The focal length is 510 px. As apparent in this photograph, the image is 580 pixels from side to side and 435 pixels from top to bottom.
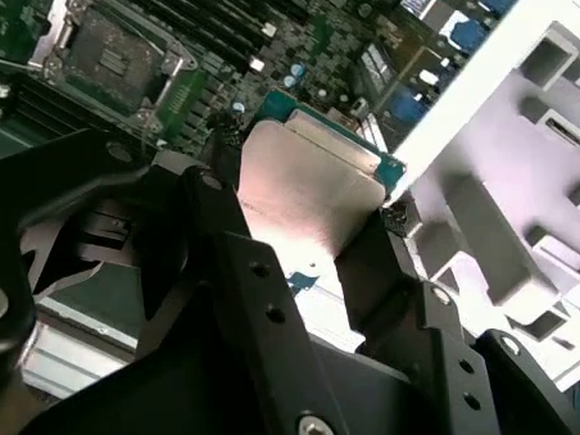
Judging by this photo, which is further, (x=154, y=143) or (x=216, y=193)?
(x=154, y=143)

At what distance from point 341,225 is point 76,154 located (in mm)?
78

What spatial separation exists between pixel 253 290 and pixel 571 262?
438 mm

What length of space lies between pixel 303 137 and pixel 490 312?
0.413m

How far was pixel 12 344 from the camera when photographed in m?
0.059

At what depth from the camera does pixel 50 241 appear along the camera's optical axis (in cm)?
8.8

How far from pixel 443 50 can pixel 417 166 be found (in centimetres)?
5.9

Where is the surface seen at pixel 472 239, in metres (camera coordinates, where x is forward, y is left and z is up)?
(0.369, -0.129, -0.016)

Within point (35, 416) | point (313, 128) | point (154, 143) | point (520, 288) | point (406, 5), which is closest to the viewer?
point (35, 416)

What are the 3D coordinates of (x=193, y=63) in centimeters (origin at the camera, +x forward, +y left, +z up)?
(35.6, 6.8, 10.8)

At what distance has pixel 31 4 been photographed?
336mm

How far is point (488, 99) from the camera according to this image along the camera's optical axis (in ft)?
1.259

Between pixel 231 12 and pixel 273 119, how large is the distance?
0.235 meters

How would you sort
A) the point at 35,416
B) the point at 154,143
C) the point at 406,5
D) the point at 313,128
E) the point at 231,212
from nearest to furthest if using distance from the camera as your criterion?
the point at 35,416, the point at 231,212, the point at 313,128, the point at 406,5, the point at 154,143

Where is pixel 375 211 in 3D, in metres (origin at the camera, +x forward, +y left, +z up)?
(0.147, -0.024, 0.002)

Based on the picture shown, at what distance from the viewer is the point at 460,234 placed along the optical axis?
0.437 m

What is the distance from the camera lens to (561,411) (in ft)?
0.317

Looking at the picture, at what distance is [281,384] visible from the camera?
66 millimetres

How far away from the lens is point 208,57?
354mm

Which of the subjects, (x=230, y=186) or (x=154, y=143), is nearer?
(x=230, y=186)

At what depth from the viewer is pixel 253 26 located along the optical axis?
0.342 m

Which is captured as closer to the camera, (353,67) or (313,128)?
(313,128)
